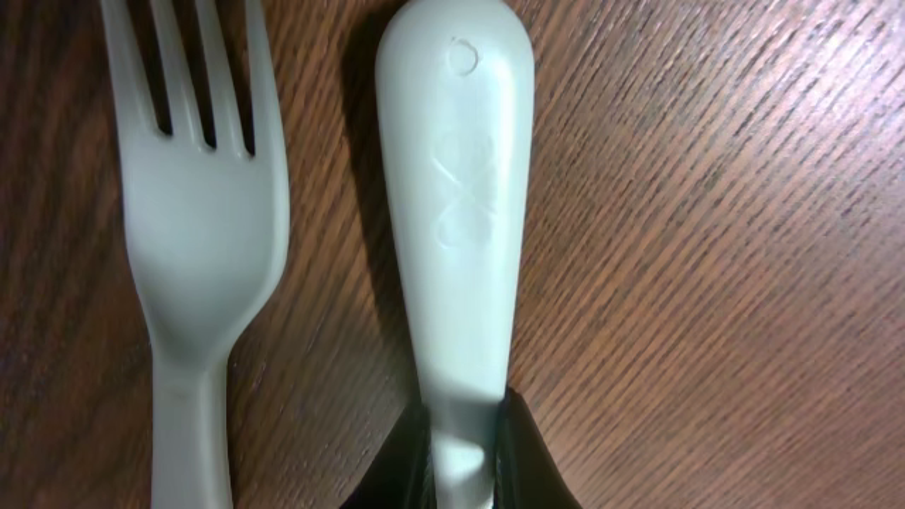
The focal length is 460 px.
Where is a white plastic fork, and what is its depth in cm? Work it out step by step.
Position in the image: (205, 195)
Edges: (129, 257), (287, 241)
Size in the image = sqrt((287 - 129)^2 + (257 - 241)^2) = 159 px
Physical size: about 2.5 cm
Distance = focal length * physical size / size in the image = 460 * 2.5 / 159 = 7.2 cm
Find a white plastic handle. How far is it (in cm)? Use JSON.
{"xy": [454, 55], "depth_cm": 5.8}
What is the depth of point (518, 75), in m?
0.060
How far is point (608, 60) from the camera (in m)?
0.067
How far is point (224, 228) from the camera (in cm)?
7.1
